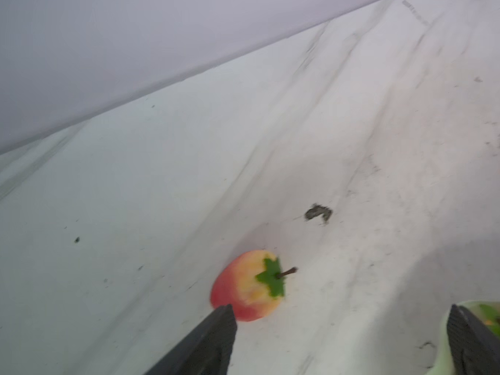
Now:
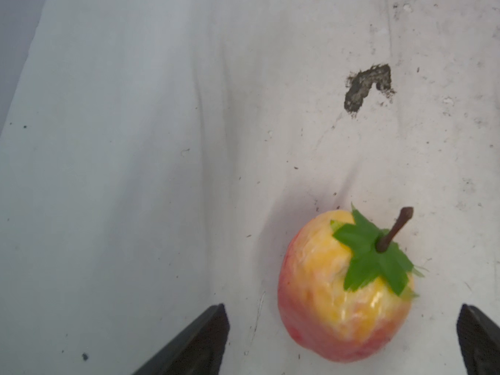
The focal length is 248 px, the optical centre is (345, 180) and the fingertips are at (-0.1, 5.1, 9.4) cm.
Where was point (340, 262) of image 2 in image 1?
[259, 270]
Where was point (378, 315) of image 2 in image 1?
[260, 297]
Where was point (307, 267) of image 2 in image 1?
[246, 264]
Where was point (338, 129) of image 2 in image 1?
[296, 221]
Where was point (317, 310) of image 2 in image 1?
[239, 281]
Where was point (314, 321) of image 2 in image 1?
[234, 285]
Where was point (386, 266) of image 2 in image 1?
[273, 284]
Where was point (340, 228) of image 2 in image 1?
[267, 258]
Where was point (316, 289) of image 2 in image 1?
[244, 273]
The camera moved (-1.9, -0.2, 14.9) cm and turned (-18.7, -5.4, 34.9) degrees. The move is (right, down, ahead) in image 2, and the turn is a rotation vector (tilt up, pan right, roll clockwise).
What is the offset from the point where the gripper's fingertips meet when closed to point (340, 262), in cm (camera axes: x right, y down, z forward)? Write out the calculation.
Match in image 1: (259, 270)
Lens distortion: small, but non-square pixels can throw off triangulation
Estimated depth: about 9.0 cm
Right of the camera: about -0.2 cm
Down from the camera: about 2.8 cm
Offset = (right, down, depth) - fingertips = (-0.2, 2.8, 9.0) - (-0.1, 5.1, 9.4) = (-0.1, -2.3, -0.4) cm
If I closed now, would that point be between the fingertips? no
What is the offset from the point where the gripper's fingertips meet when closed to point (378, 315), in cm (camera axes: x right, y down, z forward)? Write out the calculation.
Match in image 1: (260, 297)
Lens distortion: small
Without the rotation = (260, 297) rotated by (18.7, 5.4, -34.9) degrees = (341, 229)
Parallax in y = 229 - 315 = -86 px
Pixels from centre = 229 - 180 = 49 px
Depth = (focal length * move down - pixels from centre * move ahead) / parallax = (248 * (-0.2) - 49 * 14.9) / (-86) = (-49.6 - 730.1) / (-86) = -779.7 / (-86) = 9.1 cm
Right of the camera: about 1.2 cm
Down from the camera: about 4.6 cm
Offset = (right, down, depth) - fingertips = (1.2, 4.6, 9.1) - (-0.1, 5.1, 9.4) = (1.3, -0.5, -0.3) cm
If I closed now, would that point be between the fingertips? yes
